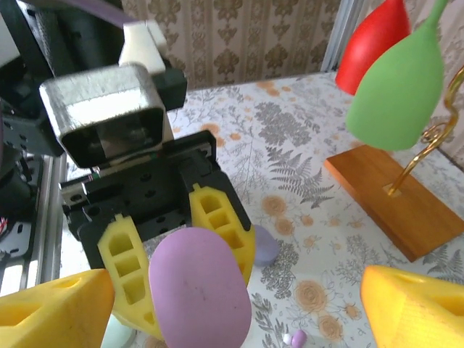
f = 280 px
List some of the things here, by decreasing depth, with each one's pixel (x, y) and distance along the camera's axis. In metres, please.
1. wooden stand: [415, 221], 0.436 m
2. purple round object: [267, 249], 0.385 m
3. red silicone cup: [388, 24], 0.328 m

